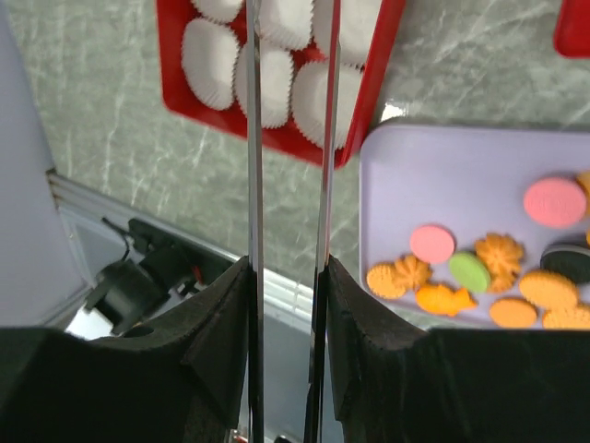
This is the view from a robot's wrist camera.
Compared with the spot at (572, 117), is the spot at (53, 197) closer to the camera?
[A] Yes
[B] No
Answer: B
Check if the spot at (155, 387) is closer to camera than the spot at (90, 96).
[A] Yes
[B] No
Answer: A
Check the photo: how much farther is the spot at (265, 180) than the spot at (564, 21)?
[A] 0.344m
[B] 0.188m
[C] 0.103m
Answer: B
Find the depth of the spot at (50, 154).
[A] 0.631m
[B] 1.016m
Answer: A
